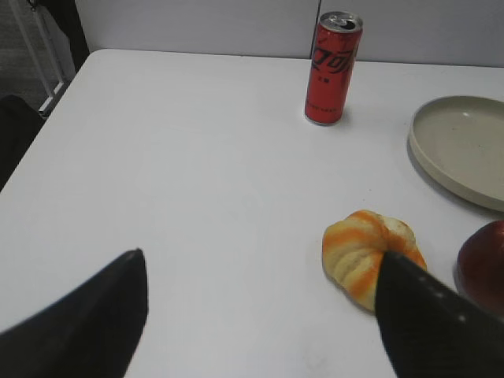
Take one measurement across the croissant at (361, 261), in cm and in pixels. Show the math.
Real size: about 8.0 cm
Edges: (335, 283), (406, 224)
Apparent size = sqrt((406 - 335)^2 + (283 - 224)^2) = 92 px
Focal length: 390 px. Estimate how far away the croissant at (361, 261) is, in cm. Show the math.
Depth = focal length * real size / apparent size = 390 * 8.0 / 92 = 33.9 cm
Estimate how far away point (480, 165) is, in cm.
47.6
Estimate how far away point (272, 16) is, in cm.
61.3
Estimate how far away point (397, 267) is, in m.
0.10
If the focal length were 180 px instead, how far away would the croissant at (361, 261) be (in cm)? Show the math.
Depth = focal length * real size / apparent size = 180 * 8.0 / 92 = 15.7 cm
